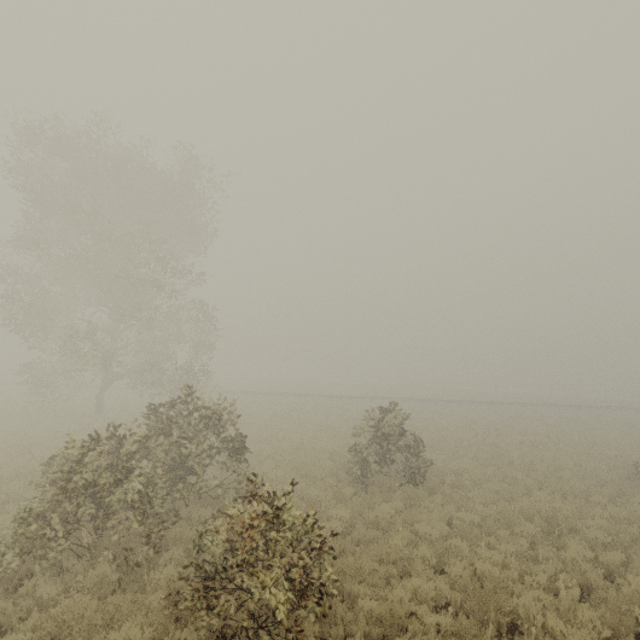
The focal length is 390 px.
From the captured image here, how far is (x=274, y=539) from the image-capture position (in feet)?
20.0

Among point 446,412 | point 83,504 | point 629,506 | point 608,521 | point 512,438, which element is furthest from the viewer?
point 446,412

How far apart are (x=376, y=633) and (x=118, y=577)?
5.54 m

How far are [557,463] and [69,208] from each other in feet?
88.0

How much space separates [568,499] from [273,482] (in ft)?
33.2

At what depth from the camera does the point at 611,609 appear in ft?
22.4

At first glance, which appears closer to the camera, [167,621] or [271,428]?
[167,621]

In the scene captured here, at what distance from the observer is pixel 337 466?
15.9 meters

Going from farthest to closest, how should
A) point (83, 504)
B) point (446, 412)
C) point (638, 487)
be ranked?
point (446, 412), point (638, 487), point (83, 504)

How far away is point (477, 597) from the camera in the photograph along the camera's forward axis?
719cm

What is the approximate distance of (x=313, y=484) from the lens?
13.4 m

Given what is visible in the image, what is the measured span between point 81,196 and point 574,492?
89.8 feet

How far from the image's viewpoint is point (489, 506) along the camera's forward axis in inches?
465

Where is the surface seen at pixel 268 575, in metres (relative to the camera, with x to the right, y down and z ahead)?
(-0.72, 3.68, 5.72)

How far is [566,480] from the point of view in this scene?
14.9 metres

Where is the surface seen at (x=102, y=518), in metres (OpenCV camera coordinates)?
(-4.51, 4.14, 8.41)

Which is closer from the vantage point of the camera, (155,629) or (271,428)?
(155,629)

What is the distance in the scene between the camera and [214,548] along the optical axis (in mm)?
6616

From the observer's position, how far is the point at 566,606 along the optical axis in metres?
6.76

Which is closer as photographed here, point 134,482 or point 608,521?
point 134,482

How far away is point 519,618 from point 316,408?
25.2 meters

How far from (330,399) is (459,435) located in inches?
709
